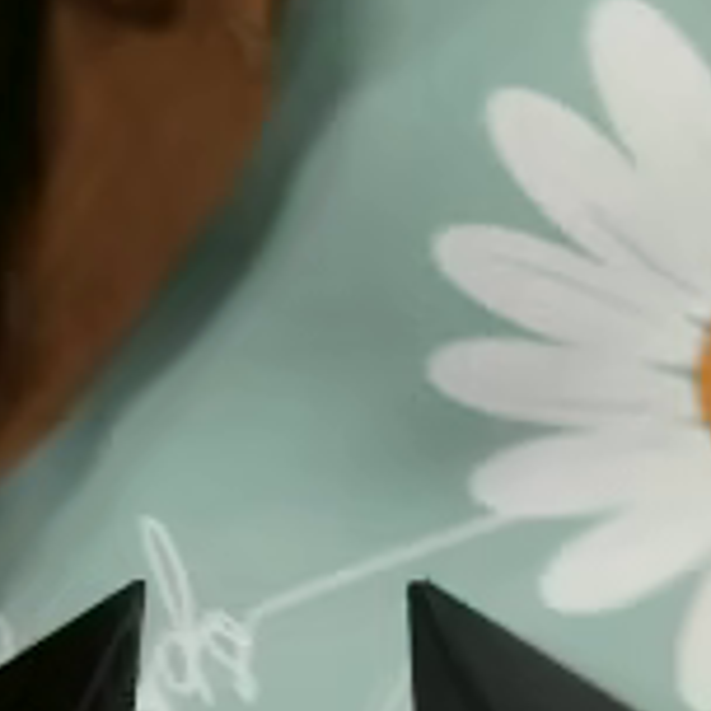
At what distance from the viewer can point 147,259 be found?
0.617ft

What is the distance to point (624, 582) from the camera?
0.180 meters

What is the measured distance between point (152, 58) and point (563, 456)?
9.2cm

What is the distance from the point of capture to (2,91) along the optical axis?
0.184m

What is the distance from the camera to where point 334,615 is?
209mm

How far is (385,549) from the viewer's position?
19.8 centimetres

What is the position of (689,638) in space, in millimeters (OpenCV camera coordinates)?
(54, 46, 179)

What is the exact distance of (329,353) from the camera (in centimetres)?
18.7

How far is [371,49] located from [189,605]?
0.403ft

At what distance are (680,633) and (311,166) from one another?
97 millimetres

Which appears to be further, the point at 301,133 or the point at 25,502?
the point at 25,502

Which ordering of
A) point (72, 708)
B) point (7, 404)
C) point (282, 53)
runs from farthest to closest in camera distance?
point (7, 404), point (282, 53), point (72, 708)

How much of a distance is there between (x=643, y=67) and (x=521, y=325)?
0.041 metres

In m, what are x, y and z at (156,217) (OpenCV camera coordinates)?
(-0.034, -0.024, 0.184)

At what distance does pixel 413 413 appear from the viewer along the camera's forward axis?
0.604 feet

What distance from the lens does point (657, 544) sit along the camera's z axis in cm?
17.5

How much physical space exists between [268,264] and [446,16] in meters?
0.051

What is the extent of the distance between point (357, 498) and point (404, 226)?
0.172ft

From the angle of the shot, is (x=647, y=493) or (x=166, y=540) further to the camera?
(x=166, y=540)

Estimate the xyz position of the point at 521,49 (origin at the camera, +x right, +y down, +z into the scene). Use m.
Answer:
(0.023, -0.043, 0.155)

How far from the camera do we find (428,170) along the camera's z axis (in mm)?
167

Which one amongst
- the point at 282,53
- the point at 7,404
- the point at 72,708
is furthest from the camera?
the point at 7,404

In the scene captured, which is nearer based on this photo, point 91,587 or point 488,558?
point 488,558
